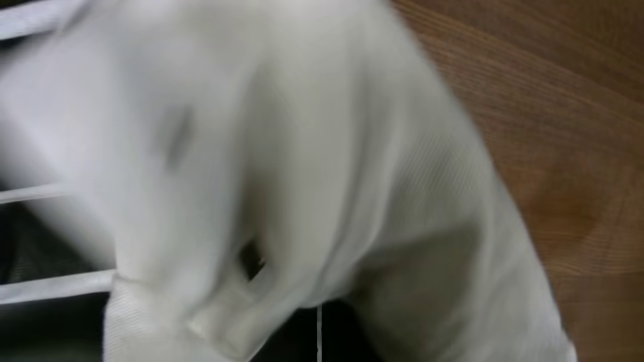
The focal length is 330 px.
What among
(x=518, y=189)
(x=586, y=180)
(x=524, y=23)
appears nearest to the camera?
(x=524, y=23)

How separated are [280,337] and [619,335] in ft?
1.36

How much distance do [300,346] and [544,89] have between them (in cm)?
23.2

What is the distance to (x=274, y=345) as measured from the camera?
2.37 inches

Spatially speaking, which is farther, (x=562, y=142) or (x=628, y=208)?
(x=628, y=208)

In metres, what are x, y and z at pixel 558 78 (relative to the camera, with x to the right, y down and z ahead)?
(0.157, -0.069, 0.216)

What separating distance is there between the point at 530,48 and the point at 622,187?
16.7 cm

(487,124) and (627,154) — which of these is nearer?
(487,124)

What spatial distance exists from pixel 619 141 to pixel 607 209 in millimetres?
57

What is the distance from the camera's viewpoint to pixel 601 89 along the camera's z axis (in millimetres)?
236

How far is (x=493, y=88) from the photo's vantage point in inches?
7.67

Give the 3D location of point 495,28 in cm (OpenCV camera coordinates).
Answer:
(9.9, -8.8, 18.7)

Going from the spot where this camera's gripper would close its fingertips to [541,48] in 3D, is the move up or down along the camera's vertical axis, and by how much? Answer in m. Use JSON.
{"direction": "up", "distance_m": 0.118}

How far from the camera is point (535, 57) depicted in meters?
0.20

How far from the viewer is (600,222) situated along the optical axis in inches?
10.59

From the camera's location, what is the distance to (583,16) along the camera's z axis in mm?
213

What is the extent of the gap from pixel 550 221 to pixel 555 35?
13.0cm

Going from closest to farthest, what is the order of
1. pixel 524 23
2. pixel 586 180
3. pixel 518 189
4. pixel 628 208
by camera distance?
pixel 524 23 → pixel 518 189 → pixel 586 180 → pixel 628 208

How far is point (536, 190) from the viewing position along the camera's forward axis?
0.750 ft

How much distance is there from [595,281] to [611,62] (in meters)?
0.18

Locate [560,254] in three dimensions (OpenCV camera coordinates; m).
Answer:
(0.188, 0.058, 0.256)

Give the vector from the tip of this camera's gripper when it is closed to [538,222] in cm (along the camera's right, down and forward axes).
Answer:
(15.9, -0.4, 14.1)

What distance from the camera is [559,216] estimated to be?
0.25 m

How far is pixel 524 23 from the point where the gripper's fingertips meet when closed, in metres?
0.20

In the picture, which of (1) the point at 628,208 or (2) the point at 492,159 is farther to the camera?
(1) the point at 628,208

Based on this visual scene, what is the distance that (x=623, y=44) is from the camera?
0.23m
